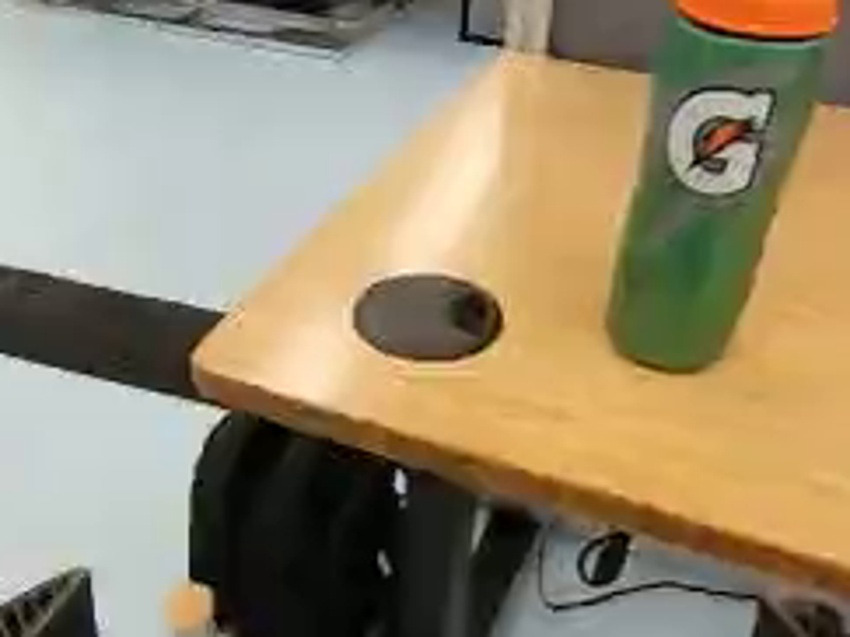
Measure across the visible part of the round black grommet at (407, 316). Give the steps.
True size: about 9.3 cm
Edges: (355, 316), (501, 316)
Size in pixels = 501 - 355 = 146 px
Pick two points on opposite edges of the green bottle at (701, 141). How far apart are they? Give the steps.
True size: about 7.0 cm
Edges: (649, 129), (792, 164)
Size in pixels = sqrt((792 - 649)^2 + (164 - 129)^2) = 147 px
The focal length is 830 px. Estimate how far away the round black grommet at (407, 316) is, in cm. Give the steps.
Distance from the camera = focal length * true size / size in pixels = 830 * 9.3 / 146 = 52.9 cm
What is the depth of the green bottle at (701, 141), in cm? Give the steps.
Distance from the camera = focal length * true size / size in pixels = 830 * 7.0 / 147 = 39.5 cm
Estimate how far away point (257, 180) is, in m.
2.170
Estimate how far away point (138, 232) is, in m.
1.971
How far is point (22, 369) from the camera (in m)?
1.590
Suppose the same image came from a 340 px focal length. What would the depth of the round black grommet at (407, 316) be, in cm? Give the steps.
Distance from the camera = focal length * true size / size in pixels = 340 * 9.3 / 146 = 21.7 cm
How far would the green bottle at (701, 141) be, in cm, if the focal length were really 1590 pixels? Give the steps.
Distance from the camera = focal length * true size / size in pixels = 1590 * 7.0 / 147 = 75.7 cm
